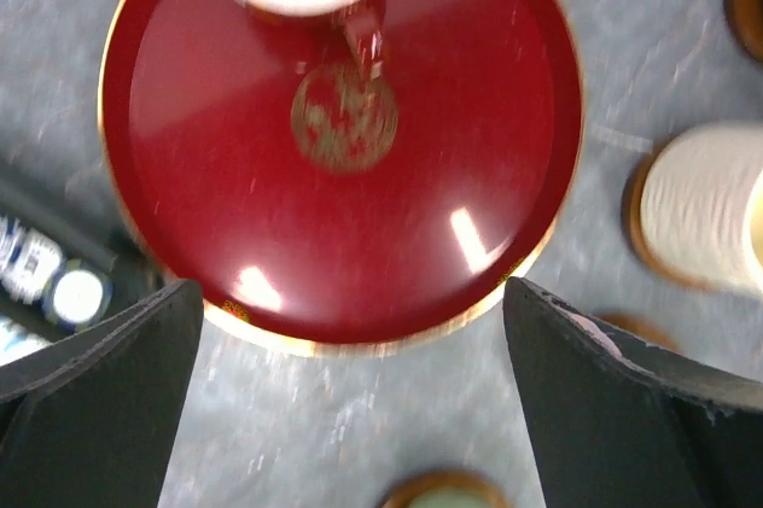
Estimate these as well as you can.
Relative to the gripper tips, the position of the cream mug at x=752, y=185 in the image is higher.
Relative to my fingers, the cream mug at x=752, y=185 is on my right.
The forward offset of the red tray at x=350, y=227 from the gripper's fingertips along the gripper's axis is 14.1 centimeters.
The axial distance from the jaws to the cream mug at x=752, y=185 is 9.9 centimeters.
